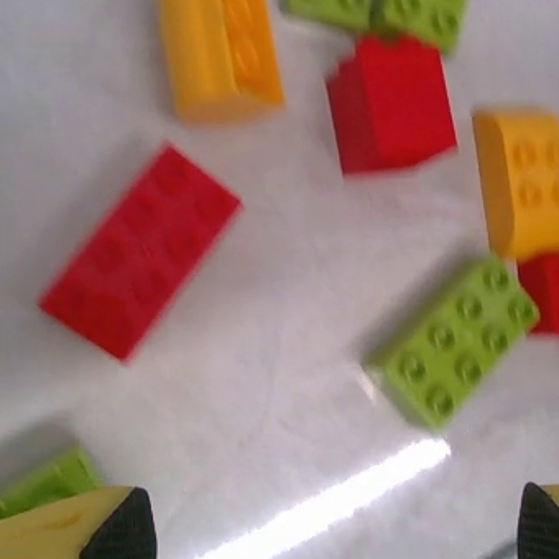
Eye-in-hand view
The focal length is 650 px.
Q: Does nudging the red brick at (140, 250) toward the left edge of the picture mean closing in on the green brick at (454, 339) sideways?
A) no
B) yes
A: A
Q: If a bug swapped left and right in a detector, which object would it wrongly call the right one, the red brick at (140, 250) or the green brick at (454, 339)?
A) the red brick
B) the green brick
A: A
